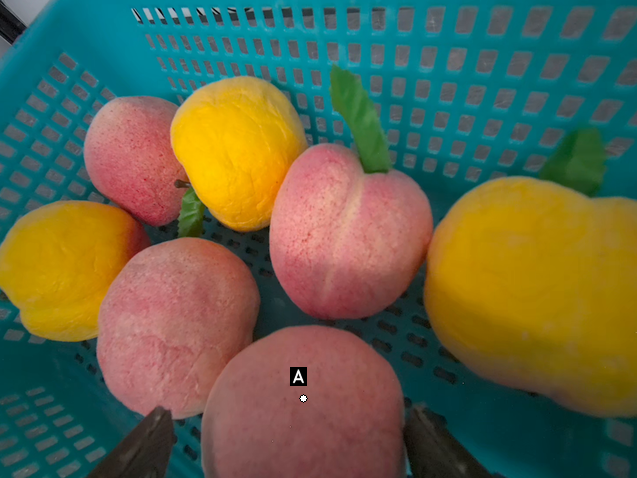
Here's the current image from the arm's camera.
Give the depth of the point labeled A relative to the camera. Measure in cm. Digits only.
8.8
